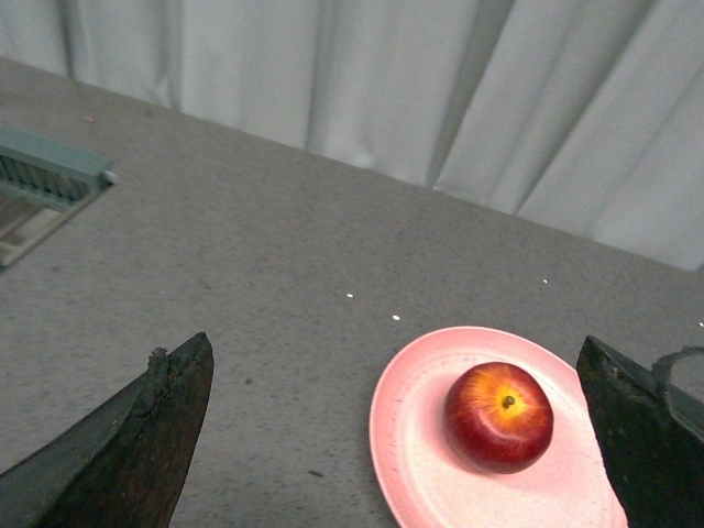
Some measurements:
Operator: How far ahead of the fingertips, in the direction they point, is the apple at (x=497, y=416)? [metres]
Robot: 0.139 m.
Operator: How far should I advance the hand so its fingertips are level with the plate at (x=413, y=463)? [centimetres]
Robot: 14.3 cm.
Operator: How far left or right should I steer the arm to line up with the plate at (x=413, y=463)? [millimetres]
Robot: Right: 38 mm.
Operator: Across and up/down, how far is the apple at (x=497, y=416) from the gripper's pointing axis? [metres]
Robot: Right: 0.094 m and down: 0.179 m.
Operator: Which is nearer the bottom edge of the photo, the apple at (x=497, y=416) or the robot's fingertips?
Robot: The apple at (x=497, y=416).
